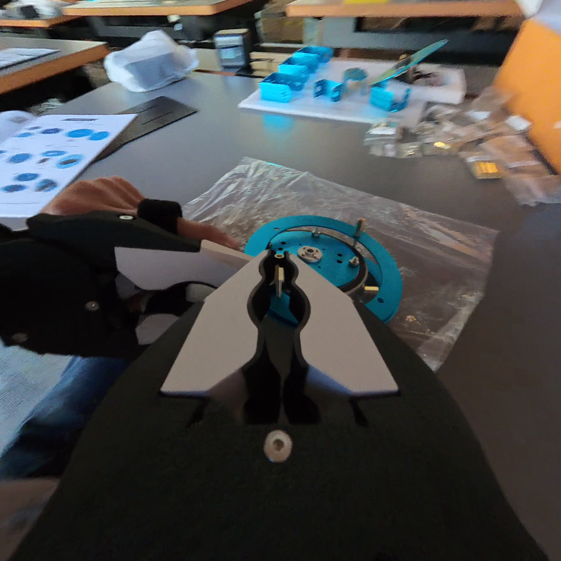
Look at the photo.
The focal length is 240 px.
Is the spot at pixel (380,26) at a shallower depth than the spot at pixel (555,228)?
No

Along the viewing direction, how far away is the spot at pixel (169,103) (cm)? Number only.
49

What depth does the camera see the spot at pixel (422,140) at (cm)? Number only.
34

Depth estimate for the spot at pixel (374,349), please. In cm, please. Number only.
8

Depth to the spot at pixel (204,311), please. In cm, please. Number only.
9

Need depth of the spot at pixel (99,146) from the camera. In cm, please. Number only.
39

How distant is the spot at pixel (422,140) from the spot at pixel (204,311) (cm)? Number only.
40

